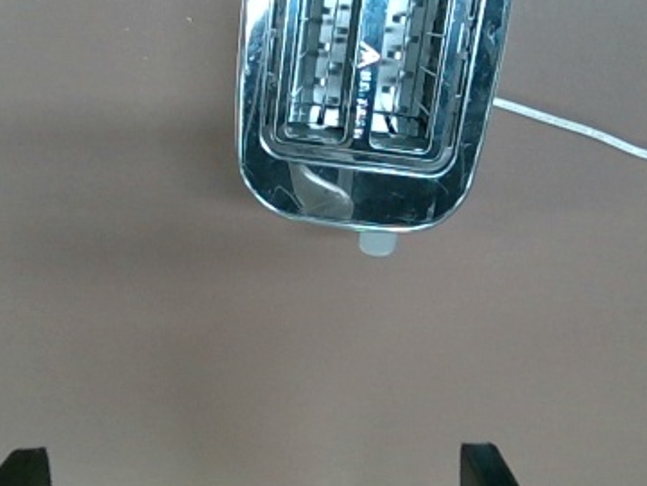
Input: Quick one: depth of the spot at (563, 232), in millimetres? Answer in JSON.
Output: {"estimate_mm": 617}
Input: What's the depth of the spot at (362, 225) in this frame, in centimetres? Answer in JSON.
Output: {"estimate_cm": 43.4}
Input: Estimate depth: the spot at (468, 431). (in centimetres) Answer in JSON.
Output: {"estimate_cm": 68.3}
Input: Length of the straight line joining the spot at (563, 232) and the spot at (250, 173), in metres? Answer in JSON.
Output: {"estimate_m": 0.321}
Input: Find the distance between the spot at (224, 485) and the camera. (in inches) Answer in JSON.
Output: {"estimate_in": 28.0}
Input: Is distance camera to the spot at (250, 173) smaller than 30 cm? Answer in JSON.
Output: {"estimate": false}
